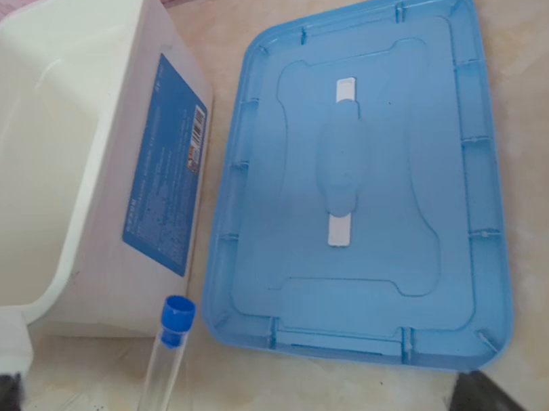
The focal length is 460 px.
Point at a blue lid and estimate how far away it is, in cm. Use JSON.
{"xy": [357, 265], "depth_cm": 37.1}
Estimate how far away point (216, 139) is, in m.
0.519
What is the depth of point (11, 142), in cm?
51.4
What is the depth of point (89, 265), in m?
0.316
